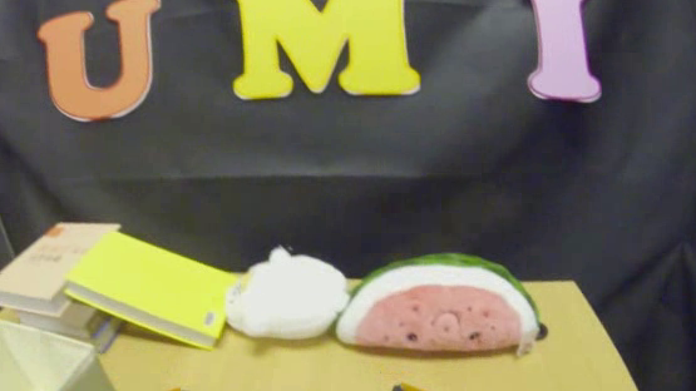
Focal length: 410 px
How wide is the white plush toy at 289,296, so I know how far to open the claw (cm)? 15.3 centimetres
